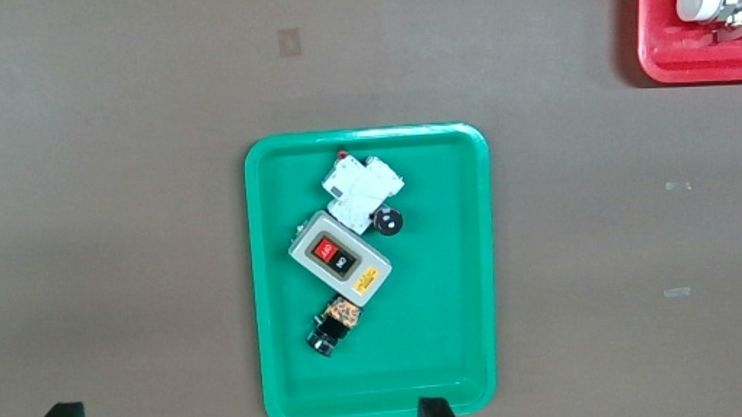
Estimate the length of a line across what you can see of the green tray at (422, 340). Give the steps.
Actual size ~ 26.4 cm
Opposite edges: (254, 285), (491, 267)
Size in pixels = sqrt((491 - 254)**2 + (285 - 267)**2) = 238 px
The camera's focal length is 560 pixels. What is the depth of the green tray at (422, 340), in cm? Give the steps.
Distance = focal length * actual size / size in pixels = 560 * 26.4 / 238 = 62.1 cm
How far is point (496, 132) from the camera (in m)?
0.629
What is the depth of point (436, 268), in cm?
64.2
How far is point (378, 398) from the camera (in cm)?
64.9
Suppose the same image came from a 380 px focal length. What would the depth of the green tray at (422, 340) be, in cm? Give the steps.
Distance = focal length * actual size / size in pixels = 380 * 26.4 / 238 = 42.2 cm
